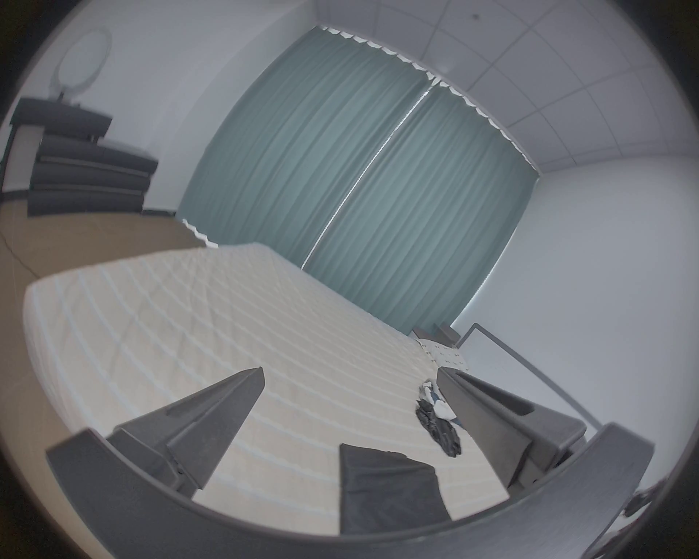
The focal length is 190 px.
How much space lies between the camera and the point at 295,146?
1.52 metres

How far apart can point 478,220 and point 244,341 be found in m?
2.18

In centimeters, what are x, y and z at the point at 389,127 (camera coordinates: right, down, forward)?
(38.6, -144.8, 147.4)

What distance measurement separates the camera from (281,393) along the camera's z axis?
42.5 centimetres

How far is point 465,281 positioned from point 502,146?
64.34 inches

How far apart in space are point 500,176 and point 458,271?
118.8 cm

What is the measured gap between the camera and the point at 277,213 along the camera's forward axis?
1.68 m

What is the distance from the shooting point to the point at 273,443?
296 millimetres

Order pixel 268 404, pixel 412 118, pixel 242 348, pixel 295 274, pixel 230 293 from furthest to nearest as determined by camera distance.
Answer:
pixel 412 118, pixel 295 274, pixel 230 293, pixel 242 348, pixel 268 404

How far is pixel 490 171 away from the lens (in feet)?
5.07

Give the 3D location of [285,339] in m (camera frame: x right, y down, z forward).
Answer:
(-0.224, 0.212, 0.638)

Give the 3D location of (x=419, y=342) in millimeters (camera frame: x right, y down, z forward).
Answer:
(625, 554, 1564)

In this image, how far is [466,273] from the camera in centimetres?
181.3

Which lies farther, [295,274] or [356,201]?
[356,201]

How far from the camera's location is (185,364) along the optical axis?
317 millimetres

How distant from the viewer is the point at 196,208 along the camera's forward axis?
164.1 cm

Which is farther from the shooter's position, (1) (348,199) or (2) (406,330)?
(2) (406,330)

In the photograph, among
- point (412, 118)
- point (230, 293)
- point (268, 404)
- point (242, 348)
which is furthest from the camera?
point (412, 118)

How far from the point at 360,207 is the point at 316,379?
1.51 meters

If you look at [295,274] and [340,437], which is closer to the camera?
[340,437]

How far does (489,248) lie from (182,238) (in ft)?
10.44

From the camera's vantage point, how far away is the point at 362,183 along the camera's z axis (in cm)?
162.0

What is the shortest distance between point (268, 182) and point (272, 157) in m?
0.25
